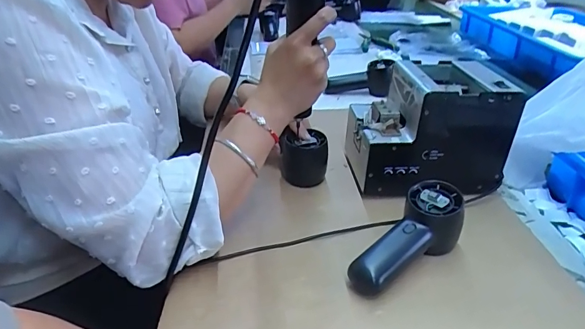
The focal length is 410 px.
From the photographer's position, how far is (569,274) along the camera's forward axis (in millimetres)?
437

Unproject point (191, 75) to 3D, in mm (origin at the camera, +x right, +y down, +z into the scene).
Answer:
(-182, -161, 747)

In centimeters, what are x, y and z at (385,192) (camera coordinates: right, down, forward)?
(12.1, 3.7, 53.7)

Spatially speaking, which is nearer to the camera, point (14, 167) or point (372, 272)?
point (14, 167)

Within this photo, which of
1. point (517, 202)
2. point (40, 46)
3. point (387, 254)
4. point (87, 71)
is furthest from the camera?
point (517, 202)

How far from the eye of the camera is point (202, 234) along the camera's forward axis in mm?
392

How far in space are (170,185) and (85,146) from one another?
0.08 m

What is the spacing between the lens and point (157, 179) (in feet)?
1.24

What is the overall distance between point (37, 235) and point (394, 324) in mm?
375

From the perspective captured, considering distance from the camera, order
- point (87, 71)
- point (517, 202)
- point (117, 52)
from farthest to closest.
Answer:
1. point (517, 202)
2. point (117, 52)
3. point (87, 71)

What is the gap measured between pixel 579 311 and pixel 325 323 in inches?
9.56

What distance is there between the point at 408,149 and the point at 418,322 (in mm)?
213

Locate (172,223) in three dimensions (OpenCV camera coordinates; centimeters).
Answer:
(-10.9, 5.3, 37.4)

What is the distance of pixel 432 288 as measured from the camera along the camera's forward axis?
41.7cm

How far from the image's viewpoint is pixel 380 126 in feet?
1.74

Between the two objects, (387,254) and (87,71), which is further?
(387,254)

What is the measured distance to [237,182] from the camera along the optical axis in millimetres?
443

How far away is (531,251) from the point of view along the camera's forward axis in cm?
46.8

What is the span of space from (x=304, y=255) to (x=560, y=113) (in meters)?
0.36

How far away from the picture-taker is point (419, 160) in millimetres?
519

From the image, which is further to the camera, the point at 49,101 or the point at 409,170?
the point at 409,170

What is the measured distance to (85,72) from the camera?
363 mm

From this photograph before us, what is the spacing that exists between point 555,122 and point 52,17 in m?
0.56
